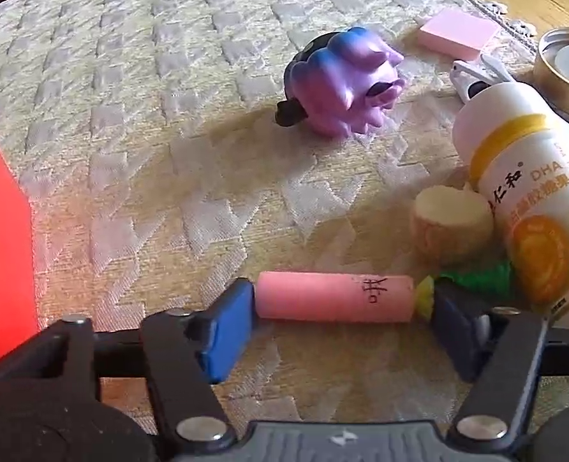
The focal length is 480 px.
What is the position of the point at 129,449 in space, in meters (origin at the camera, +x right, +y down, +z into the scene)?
(-0.022, 0.030, 0.059)

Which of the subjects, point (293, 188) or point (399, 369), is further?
point (293, 188)

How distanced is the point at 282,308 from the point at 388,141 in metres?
0.103

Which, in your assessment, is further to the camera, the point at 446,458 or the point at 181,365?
the point at 181,365

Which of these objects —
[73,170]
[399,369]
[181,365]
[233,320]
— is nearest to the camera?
[181,365]

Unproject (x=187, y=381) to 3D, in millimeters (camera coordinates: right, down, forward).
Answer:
(-17, 26, 78)

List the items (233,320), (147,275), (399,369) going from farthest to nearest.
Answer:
(147,275)
(399,369)
(233,320)

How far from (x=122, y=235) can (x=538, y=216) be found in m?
0.162

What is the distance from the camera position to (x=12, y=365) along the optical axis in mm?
76

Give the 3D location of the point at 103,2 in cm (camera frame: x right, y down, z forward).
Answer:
(-16.4, -19.2, 36.1)

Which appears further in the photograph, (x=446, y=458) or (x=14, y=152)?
(x=14, y=152)

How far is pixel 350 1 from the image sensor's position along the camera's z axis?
12.47 inches

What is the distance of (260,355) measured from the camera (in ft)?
0.526

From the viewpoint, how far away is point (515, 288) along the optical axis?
0.499 feet

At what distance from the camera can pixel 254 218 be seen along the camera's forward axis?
19.8cm

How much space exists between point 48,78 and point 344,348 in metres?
0.268

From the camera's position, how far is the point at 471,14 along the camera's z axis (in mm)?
295

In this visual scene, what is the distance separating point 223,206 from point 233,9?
19.1 centimetres

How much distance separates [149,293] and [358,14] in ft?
0.768

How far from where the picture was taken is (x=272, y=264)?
0.183 m

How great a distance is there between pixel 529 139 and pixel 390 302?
0.249 feet

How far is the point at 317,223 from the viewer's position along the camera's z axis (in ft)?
0.635

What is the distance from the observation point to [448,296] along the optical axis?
127 mm
